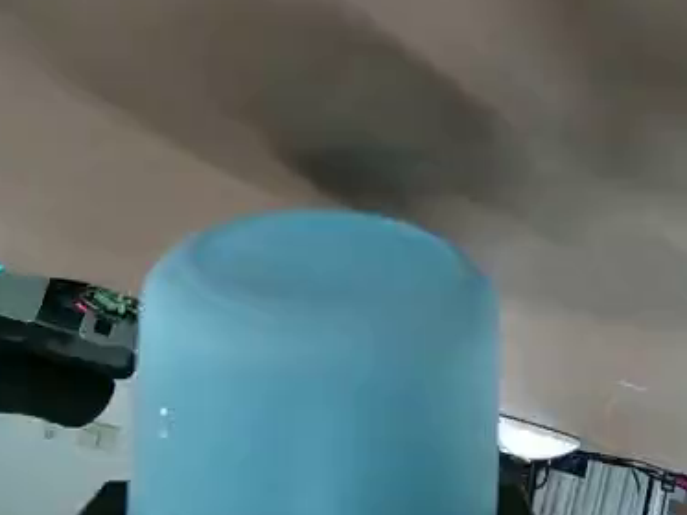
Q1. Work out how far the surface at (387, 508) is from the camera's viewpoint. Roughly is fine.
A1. 11 centimetres

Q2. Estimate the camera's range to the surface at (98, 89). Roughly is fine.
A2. 14 centimetres

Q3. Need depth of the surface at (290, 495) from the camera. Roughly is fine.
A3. 11 centimetres

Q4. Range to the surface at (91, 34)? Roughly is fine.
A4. 12 centimetres

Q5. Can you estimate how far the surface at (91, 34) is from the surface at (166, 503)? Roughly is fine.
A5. 8 centimetres

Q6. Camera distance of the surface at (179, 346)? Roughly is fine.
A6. 11 centimetres

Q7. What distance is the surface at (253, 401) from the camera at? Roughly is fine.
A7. 11 centimetres

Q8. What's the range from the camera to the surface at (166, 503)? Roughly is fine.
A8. 11 centimetres

